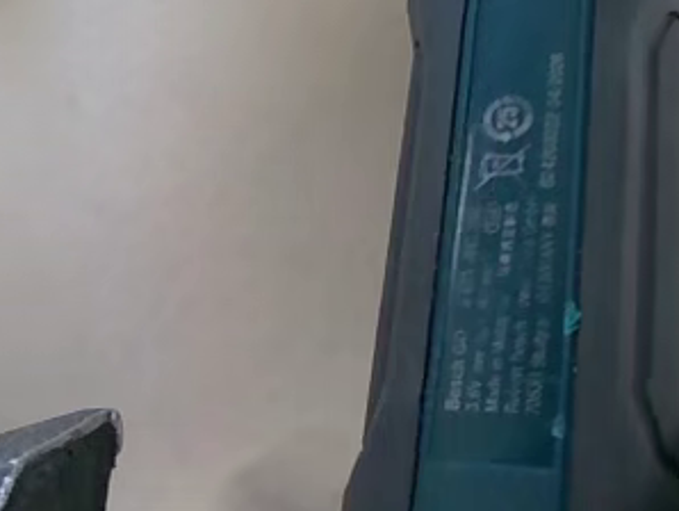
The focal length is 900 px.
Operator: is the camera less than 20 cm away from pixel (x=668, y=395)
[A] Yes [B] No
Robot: A
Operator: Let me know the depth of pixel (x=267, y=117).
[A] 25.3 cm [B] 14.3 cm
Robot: B
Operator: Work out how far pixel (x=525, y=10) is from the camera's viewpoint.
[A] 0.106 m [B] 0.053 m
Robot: A
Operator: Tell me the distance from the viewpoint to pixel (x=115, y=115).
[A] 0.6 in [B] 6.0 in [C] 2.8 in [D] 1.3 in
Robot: B
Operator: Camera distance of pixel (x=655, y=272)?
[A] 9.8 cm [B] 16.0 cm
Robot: A
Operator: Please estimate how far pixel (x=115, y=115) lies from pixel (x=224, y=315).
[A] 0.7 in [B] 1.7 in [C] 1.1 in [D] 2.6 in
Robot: B
